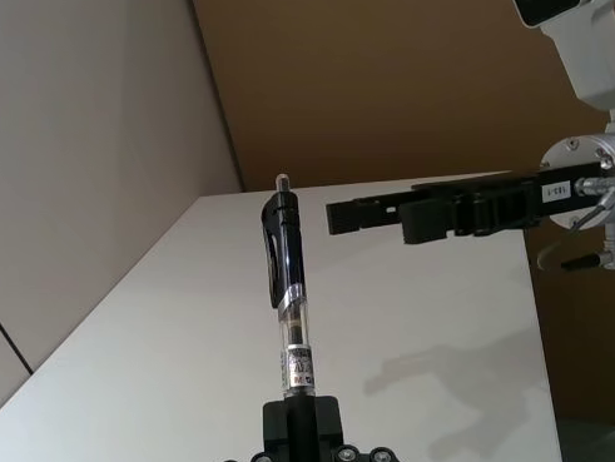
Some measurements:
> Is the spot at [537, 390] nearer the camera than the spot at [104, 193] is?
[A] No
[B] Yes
B
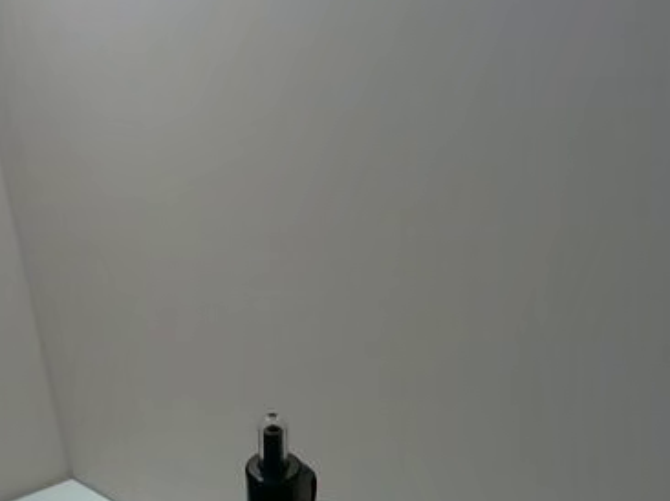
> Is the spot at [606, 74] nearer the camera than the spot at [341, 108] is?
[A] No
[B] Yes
B
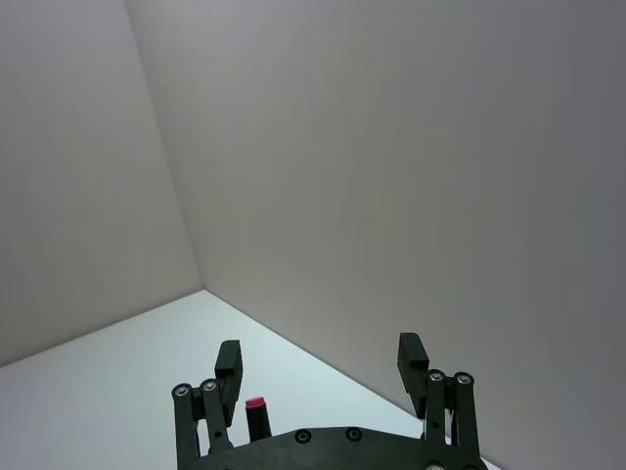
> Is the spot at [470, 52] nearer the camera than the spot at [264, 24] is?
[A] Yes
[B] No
A
